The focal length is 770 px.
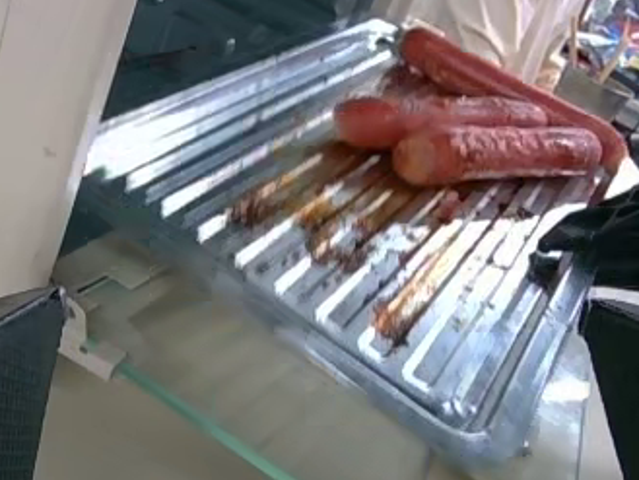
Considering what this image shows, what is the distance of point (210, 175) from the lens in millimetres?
242

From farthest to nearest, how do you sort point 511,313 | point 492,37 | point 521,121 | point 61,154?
point 492,37
point 521,121
point 511,313
point 61,154

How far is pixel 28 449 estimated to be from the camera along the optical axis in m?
0.085

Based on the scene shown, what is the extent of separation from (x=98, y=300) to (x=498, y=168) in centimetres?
15.9

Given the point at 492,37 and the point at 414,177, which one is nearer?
the point at 414,177

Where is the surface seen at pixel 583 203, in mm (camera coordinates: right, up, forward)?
(110, 15, 326)

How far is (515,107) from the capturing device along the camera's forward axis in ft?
1.082

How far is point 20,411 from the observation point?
0.082m

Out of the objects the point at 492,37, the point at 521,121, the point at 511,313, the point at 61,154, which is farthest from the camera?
the point at 492,37

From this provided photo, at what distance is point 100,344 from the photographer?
21.2 cm

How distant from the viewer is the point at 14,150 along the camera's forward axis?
0.165 meters

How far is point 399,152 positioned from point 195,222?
10.0 cm

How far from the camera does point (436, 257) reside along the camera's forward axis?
0.249 m

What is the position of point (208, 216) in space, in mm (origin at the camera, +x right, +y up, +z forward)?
(-32, 7, 221)

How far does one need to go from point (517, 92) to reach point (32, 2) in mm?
260

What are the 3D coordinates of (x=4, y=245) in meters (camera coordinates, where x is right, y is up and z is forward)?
(-0.075, -0.001, 0.176)

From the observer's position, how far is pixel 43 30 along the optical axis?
0.152 meters

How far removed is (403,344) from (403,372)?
0.040ft

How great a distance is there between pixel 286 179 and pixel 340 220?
1.00 inches

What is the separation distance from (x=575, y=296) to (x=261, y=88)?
148 mm

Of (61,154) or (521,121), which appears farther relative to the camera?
(521,121)

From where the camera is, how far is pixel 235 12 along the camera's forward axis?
446 millimetres

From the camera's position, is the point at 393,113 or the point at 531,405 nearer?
the point at 531,405
